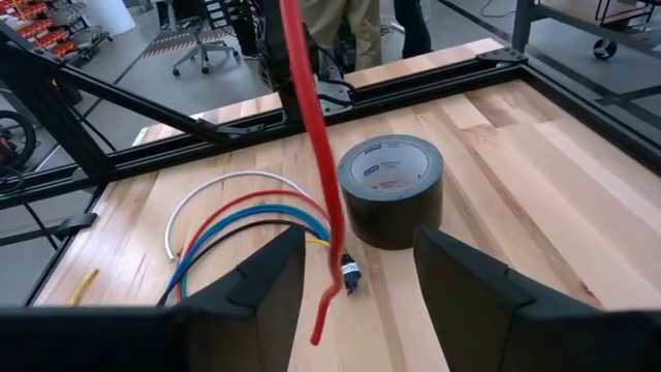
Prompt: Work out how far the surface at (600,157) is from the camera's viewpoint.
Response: ~15.0 in

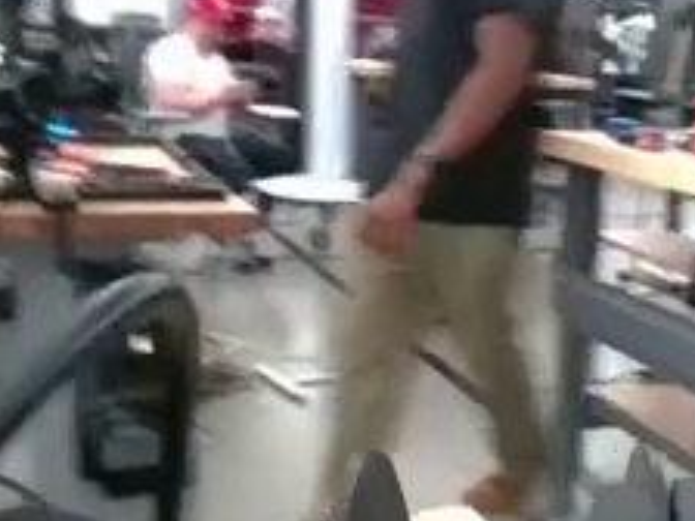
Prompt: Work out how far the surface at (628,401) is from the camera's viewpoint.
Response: ~82.1 in

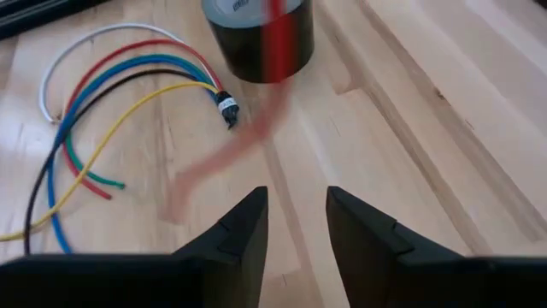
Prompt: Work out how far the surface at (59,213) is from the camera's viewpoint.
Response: ~10.7 in

